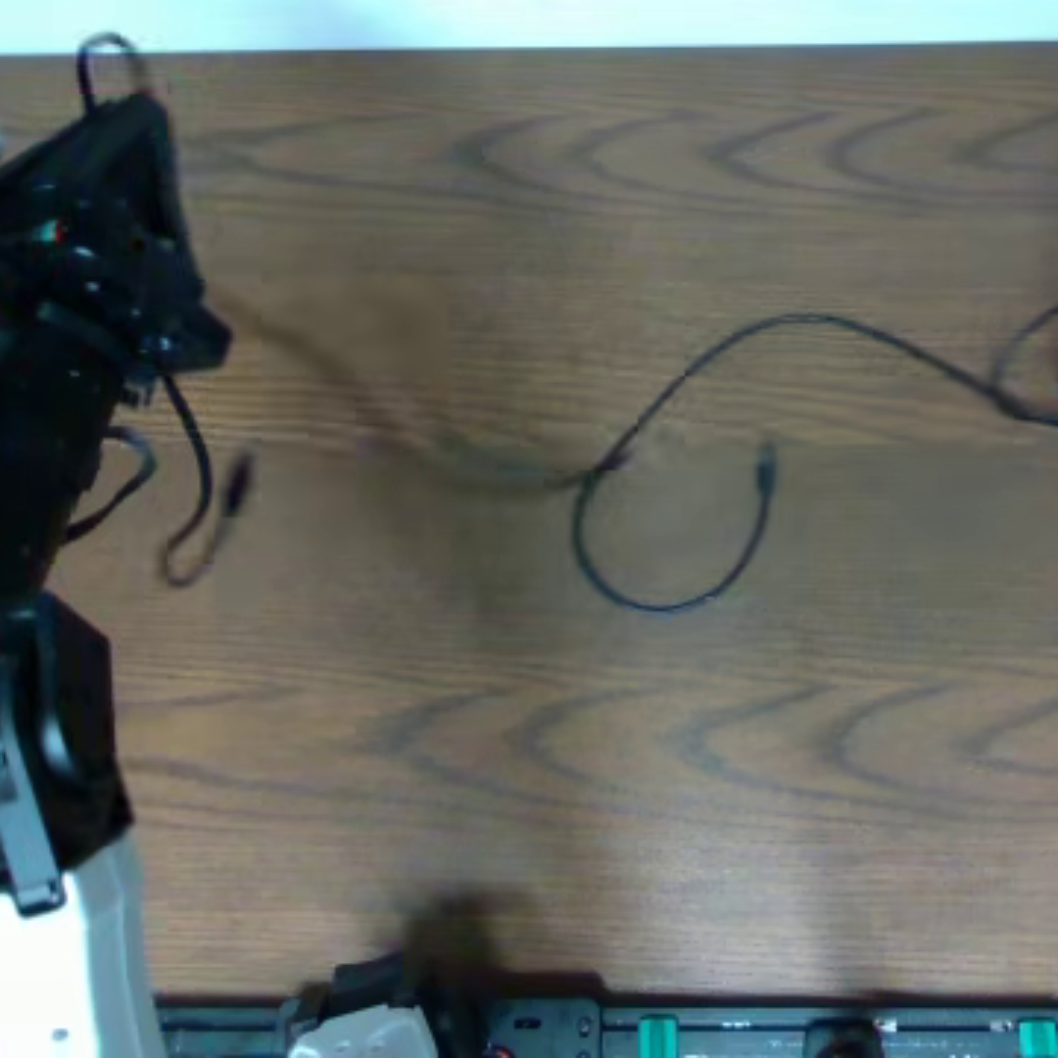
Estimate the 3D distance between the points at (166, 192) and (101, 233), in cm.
8.0
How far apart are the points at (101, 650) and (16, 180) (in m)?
0.16
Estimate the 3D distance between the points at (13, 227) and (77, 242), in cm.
3.1
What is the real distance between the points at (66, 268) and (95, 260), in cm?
1.4
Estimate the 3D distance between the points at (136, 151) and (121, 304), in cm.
9.3
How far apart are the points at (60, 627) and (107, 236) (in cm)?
12.1
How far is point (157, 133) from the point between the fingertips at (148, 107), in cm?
1.5
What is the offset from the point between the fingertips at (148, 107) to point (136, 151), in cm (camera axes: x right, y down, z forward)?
-0.3, 1.7, -0.2
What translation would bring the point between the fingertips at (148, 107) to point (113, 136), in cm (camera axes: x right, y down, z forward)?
0.1, 2.0, -3.0
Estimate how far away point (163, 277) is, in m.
0.46
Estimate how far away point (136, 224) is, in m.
0.43
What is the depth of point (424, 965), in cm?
71.5
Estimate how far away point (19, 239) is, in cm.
41.9
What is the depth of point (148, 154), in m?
0.49
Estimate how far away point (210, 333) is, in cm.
44.9
